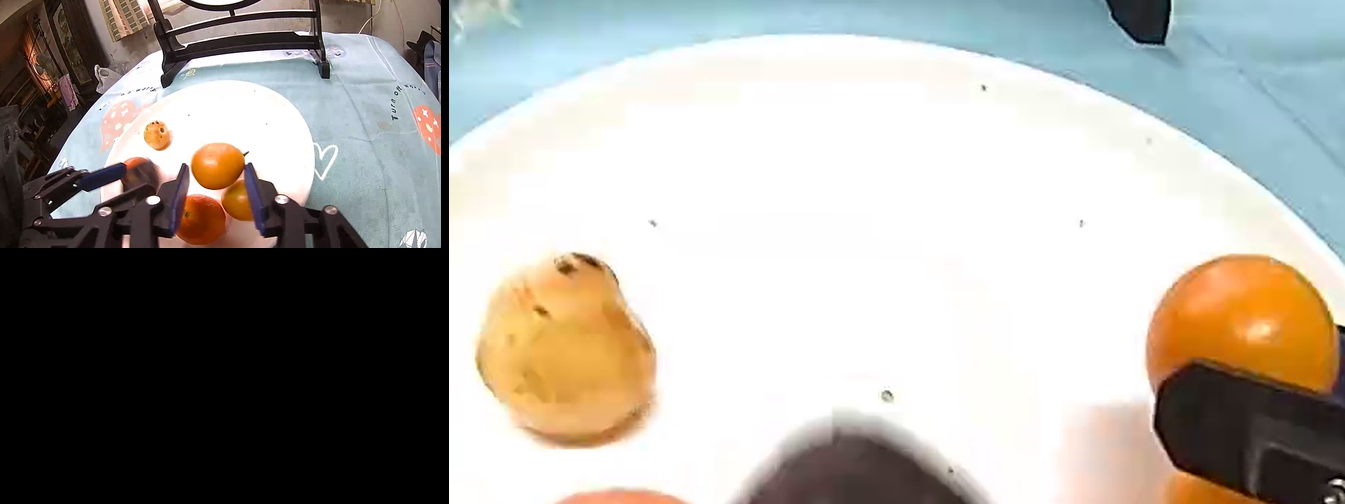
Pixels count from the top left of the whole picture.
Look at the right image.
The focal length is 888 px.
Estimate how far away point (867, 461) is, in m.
0.12
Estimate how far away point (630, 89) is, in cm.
23.7
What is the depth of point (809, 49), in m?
0.26
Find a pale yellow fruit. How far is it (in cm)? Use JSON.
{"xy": [565, 351], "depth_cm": 16.9}
